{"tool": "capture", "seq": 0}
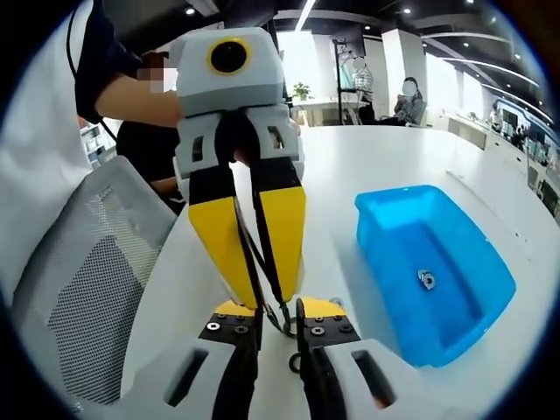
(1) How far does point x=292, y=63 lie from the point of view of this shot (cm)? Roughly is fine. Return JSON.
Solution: {"answer_cm": 287}
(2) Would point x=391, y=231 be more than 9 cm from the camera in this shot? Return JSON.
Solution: {"answer": true}
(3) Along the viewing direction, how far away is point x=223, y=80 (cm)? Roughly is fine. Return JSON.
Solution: {"answer_cm": 9}
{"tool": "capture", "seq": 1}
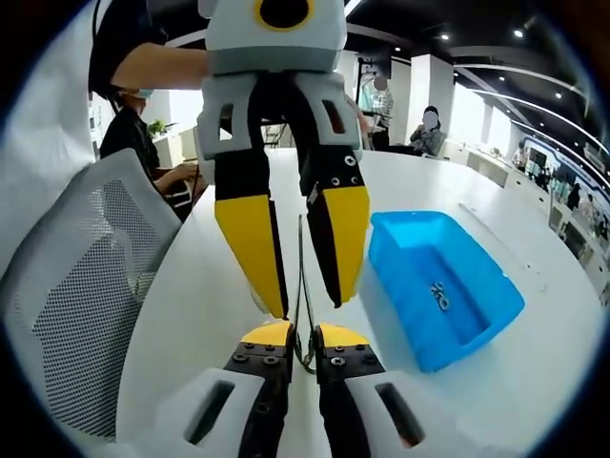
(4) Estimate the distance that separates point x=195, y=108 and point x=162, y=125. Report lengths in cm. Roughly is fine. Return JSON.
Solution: {"answer_cm": 103}
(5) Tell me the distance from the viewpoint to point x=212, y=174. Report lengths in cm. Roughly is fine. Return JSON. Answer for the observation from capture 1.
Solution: {"answer_cm": 7}
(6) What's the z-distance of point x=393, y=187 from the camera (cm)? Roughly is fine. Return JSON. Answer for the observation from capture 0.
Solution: {"answer_cm": 27}
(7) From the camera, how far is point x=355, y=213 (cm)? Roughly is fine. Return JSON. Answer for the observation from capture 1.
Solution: {"answer_cm": 8}
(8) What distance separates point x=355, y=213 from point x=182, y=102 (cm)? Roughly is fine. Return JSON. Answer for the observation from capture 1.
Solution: {"answer_cm": 481}
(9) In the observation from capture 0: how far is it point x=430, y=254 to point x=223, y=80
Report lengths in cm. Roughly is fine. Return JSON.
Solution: {"answer_cm": 25}
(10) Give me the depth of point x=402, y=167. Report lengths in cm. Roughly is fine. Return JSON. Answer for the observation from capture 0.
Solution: {"answer_cm": 32}
